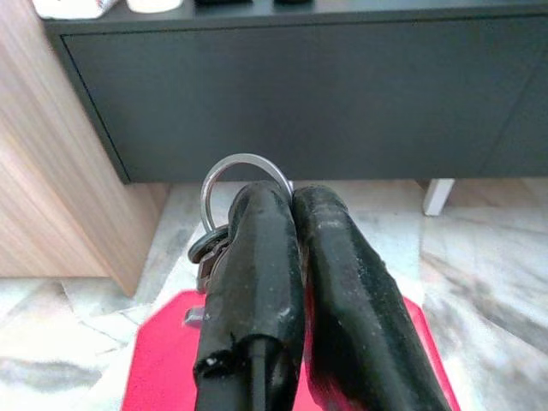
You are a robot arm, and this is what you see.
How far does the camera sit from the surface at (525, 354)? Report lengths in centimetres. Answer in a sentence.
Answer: Relative to the camera, the surface at (525, 354) sits at a depth of 70.2 centimetres.
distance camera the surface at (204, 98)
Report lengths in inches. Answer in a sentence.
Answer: From the viewpoint of this photo, the surface at (204, 98) is 24.3 inches away.
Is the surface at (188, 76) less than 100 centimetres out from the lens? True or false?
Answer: True.
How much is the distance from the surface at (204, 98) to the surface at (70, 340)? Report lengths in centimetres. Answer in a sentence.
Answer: The segment joining the surface at (204, 98) and the surface at (70, 340) has a length of 61.0 centimetres.
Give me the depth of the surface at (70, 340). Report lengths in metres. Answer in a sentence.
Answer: The surface at (70, 340) has a depth from the camera of 0.770 metres.
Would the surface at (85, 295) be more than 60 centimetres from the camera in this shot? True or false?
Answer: True.
